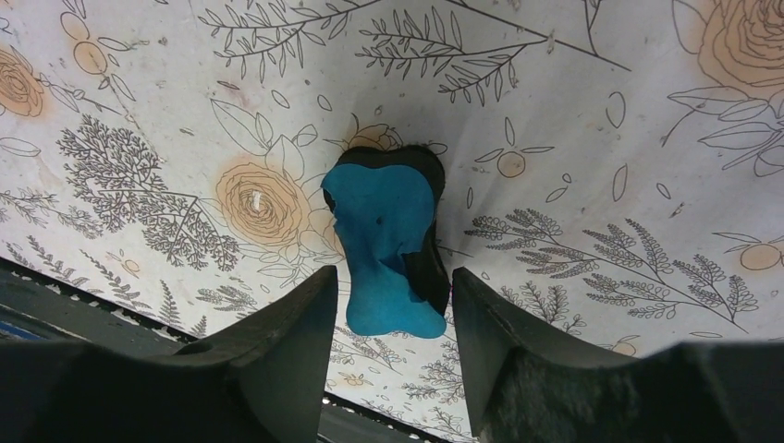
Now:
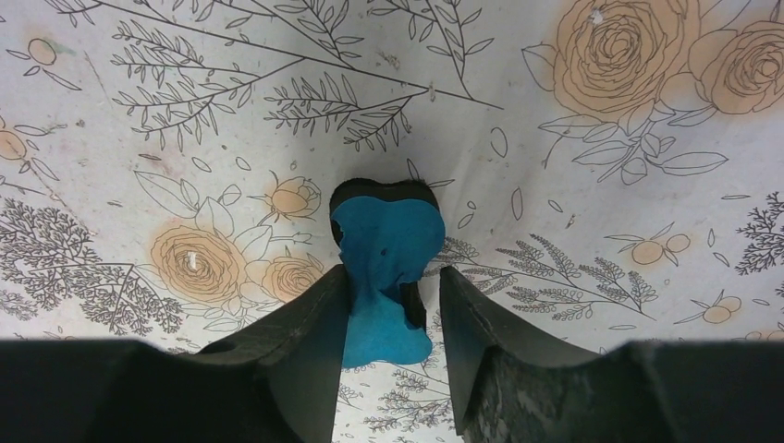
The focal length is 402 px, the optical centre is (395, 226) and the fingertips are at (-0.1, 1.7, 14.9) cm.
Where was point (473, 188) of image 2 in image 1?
[573, 159]
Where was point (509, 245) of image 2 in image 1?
[599, 227]
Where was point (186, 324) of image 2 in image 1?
[241, 264]
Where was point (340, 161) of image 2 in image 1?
[430, 112]
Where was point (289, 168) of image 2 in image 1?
[373, 113]
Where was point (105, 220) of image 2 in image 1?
[176, 147]
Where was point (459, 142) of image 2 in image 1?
[570, 104]
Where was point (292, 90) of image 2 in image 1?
[392, 25]
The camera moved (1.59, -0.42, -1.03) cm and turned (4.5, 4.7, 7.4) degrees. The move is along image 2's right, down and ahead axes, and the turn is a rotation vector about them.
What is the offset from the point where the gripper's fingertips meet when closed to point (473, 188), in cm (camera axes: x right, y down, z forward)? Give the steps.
Match in image 1: (573, 159)
Lens distortion: small
With the camera's turn undone = (573, 159) rotated by (-4.5, -4.7, -7.4) degrees = (526, 173)
Parallax in x = 526 - 473 = 53 px
Pixels from centre = 526 - 395 = 131 px
Depth = (focal length * move right - pixels from centre * move ahead) / parallax = (402 * 1.59 - 131 * (-1.03)) / 53 = (639.18 - (-134.93)) / 53 = 774.11 / 53 = 14.6 cm
Right of the camera = (x - centre x) * depth / focal length = (473 - 395) * 14.6 / 402 = 2.8 cm
Down from the camera = (y - centre y) * depth / focal length = (188 - 226) * 14.6 / 402 = -1.4 cm
Offset = (right, down, depth) - fingertips = (2.8, -1.4, 14.6) - (-0.1, 1.7, 14.9) = (2.9, -3.1, -0.3) cm
Is that point where the fingertips would close? no
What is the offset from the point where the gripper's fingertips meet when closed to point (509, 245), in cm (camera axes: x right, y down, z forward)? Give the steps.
Match in image 1: (599, 227)
Lens distortion: small
With the camera's turn undone = (599, 227) rotated by (-4.5, -4.7, -7.4) degrees = (560, 235)
Parallax in x = 560 - 509 = 51 px
Pixels from centre = 560 - 395 = 165 px
Depth = (focal length * move right - pixels from centre * move ahead) / parallax = (402 * 1.59 - 165 * (-1.03)) / 51 = (639.18 - (-169.95)) / 51 = 809.13 / 51 = 15.9 cm
Right of the camera = (x - centre x) * depth / focal length = (509 - 395) * 15.9 / 402 = 4.5 cm
Down from the camera = (y - centre y) * depth / focal length = (245 - 226) * 15.9 / 402 = 0.8 cm
Offset = (right, down, depth) - fingertips = (4.5, 0.8, 15.9) - (-0.1, 1.7, 14.9) = (4.6, -0.9, 1.0) cm
Is that point where the fingertips would close? maybe
